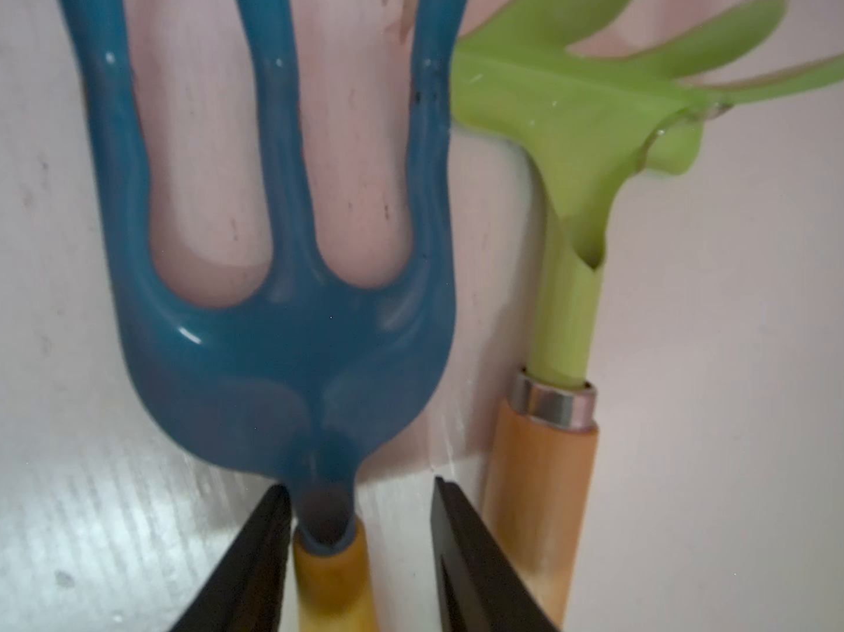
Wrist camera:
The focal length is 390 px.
* **claw tip to the green rake seen at (x=575, y=115) distance (m):** 0.098
* **gripper approach offset of the blue hand rake seen at (x=286, y=349) (m):** 0.007
* **the blue hand rake seen at (x=286, y=349) L/R of the gripper:** left
